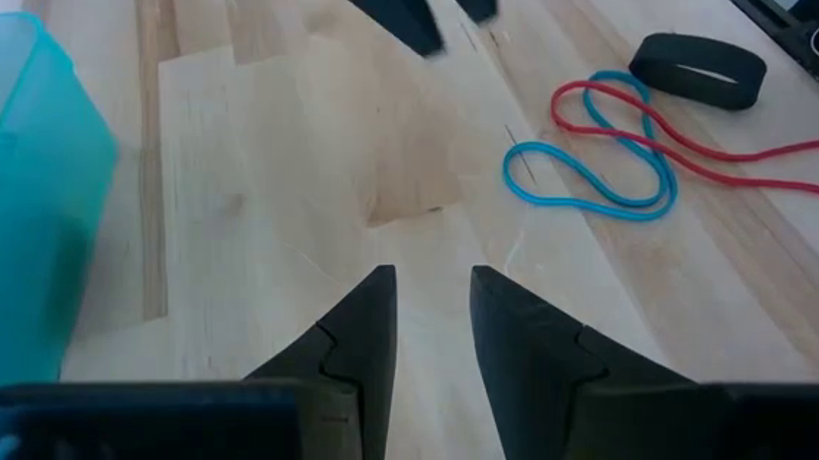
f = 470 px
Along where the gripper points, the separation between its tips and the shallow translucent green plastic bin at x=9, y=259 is 46 millimetres.
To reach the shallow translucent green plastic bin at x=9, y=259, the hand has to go left.
